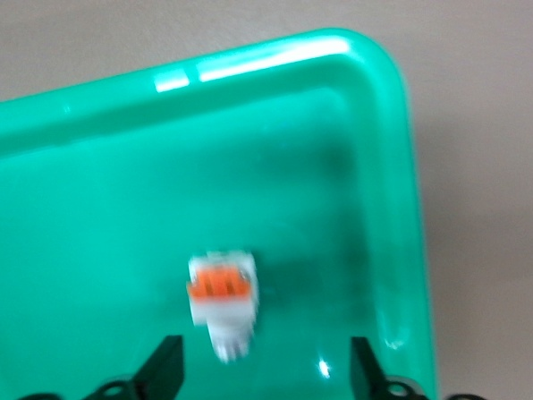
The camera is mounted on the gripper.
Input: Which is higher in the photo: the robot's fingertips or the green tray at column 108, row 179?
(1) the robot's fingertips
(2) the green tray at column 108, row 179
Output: 2
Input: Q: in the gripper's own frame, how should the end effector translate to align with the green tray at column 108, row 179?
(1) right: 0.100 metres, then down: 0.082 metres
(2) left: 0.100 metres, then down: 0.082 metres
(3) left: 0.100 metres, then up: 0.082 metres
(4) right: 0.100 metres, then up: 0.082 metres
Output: 3
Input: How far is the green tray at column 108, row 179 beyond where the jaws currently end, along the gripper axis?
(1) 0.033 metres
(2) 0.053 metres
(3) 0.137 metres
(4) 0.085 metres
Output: 2
